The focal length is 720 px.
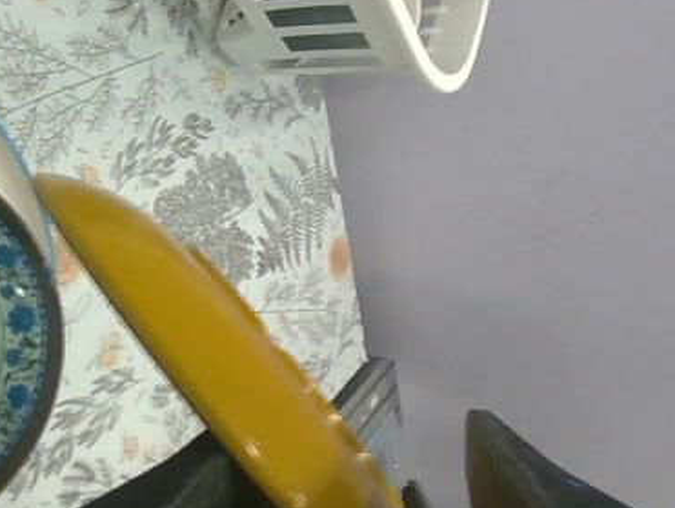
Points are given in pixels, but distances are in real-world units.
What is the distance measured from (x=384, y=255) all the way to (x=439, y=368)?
0.453ft

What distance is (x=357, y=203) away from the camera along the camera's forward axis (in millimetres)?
733

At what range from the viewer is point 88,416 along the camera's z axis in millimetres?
417

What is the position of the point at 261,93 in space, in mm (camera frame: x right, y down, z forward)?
(-59, -123, 574)

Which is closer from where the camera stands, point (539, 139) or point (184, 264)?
point (184, 264)

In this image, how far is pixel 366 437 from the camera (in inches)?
29.37

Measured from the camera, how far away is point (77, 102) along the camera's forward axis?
0.414m

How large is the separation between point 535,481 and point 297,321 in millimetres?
534

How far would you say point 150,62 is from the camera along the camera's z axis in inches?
18.33

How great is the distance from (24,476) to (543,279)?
48.1 centimetres

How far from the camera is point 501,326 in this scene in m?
0.713

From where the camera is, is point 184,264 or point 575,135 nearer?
point 184,264

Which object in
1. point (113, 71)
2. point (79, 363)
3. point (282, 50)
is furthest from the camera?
point (282, 50)

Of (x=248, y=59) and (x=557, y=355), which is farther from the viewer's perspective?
(x=557, y=355)

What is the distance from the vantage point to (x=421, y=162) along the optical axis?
69.3 centimetres

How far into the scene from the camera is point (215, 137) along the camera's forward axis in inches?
20.64

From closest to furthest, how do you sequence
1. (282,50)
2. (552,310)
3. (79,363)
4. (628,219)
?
(79,363), (282,50), (628,219), (552,310)

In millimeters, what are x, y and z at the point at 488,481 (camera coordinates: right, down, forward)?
(25, 38, 114)

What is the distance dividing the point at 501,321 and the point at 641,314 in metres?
0.134

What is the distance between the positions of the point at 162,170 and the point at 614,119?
1.227 ft

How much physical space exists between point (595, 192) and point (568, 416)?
23.5 centimetres

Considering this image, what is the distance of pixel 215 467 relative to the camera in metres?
0.102

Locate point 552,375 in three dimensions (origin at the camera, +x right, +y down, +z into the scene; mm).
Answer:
(218, 123, 705)
